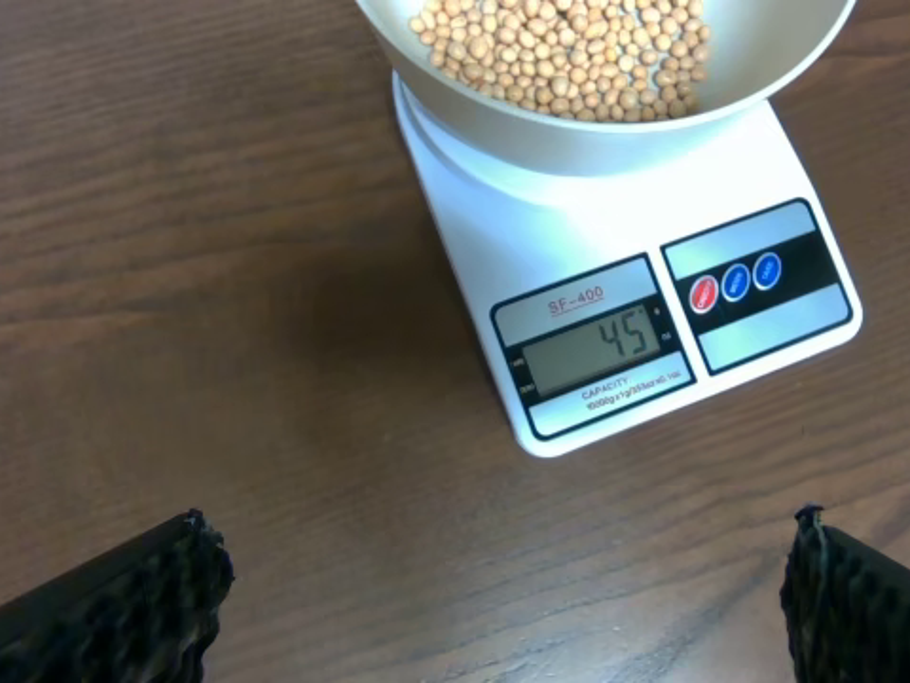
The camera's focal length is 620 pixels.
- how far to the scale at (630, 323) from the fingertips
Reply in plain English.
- The scale at (630, 323) sits 159 millimetres from the gripper's fingertips.
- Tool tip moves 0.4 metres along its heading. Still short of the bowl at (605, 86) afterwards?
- no
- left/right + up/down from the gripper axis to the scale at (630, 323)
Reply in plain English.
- The in-plane displacement from the gripper axis to the scale at (630, 323) amounts to 47 millimetres right and 27 millimetres down.
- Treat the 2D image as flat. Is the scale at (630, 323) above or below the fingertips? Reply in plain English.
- In the 2D image, the scale at (630, 323) is above the fingertips.
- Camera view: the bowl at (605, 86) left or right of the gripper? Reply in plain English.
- The bowl at (605, 86) is positioned to the gripper's right.
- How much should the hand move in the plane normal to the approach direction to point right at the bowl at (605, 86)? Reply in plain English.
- The sideways and vertical offset from the gripper's axis to the bowl at (605, 86) is 36 millimetres right and 57 millimetres up.
